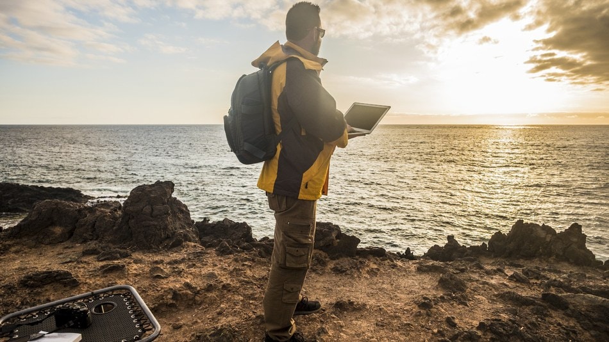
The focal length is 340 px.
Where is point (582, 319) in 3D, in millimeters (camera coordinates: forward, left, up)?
(3801, -3131, -1672)

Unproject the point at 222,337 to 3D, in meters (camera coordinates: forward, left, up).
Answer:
(3.42, 0.84, -1.69)

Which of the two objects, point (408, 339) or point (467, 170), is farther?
point (467, 170)

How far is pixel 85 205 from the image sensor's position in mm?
8047

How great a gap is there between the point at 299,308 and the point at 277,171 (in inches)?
76.2

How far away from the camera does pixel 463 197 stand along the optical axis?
74.2ft

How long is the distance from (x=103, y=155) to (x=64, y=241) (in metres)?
48.8

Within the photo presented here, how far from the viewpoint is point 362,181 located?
2875 centimetres

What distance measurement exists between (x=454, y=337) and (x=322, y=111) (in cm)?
277

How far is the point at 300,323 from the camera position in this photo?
375 centimetres

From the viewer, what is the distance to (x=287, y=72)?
2607 millimetres

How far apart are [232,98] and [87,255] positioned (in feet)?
16.2

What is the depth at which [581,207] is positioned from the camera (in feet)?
64.2

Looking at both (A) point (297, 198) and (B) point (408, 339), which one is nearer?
(A) point (297, 198)

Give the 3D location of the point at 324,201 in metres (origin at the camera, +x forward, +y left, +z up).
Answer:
(20.27, -1.17, -1.83)

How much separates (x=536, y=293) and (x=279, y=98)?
4.58 metres

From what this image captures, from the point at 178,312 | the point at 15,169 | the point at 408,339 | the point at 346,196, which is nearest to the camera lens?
the point at 408,339

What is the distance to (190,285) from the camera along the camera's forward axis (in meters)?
4.65

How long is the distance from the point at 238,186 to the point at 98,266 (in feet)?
67.3

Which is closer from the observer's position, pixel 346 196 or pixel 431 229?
pixel 431 229

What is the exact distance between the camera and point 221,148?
73062mm

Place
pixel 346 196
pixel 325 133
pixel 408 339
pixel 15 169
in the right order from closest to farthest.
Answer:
pixel 325 133, pixel 408 339, pixel 346 196, pixel 15 169

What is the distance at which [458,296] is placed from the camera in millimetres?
4398
